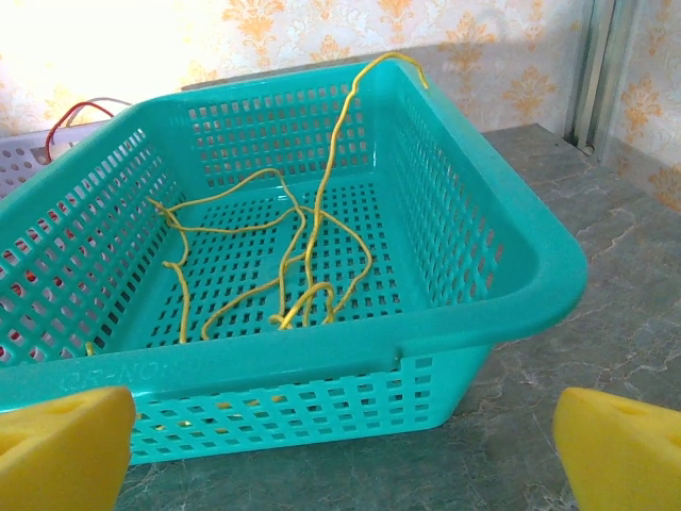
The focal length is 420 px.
Q1. Tell me the distance between the camera and pixel (571, 99). Report lengths in centimeters. Number only.
A1. 47

Q2. Compute the depth of pixel (51, 259) in camera coordinates. Report lengths in centimeters. Number only.
A2. 24

Q3. closest to cam between pixel (633, 249) and pixel (171, 372)?
A3. pixel (171, 372)

Q4. Say the depth of pixel (548, 238). Report lengths in centimeters. Number only.
A4. 13

Q5. Which has the lower depth value, pixel (557, 175) or pixel (210, 319)?
A5. pixel (210, 319)

Q6. what is distance between pixel (210, 319) and pixel (571, 99)
Report lengths in centimeters. Number only.
A6. 46

